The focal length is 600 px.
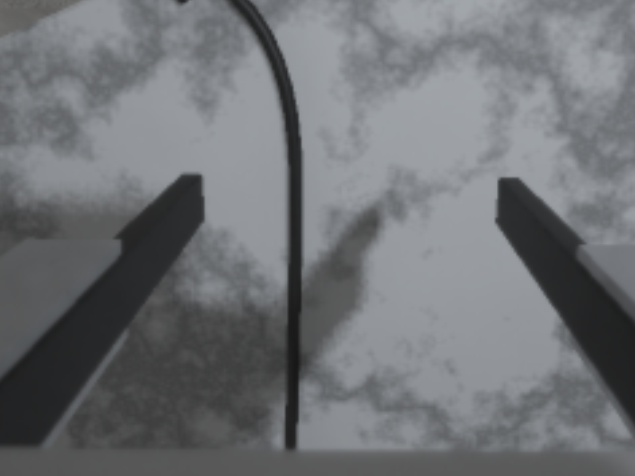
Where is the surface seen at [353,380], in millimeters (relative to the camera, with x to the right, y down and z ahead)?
(18, 65, 294)

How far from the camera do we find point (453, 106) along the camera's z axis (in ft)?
0.787

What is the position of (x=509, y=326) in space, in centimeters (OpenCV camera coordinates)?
(8.9, 3.9, 27.7)

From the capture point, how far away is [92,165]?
0.859 feet

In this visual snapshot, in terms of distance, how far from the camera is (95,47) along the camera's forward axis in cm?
24.2

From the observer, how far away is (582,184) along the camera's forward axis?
24.8cm

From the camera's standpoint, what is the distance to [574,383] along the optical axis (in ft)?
0.939

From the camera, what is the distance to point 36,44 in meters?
0.243

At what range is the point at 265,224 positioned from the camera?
26.7 centimetres

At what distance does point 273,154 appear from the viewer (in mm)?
254

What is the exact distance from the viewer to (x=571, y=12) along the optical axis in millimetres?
221
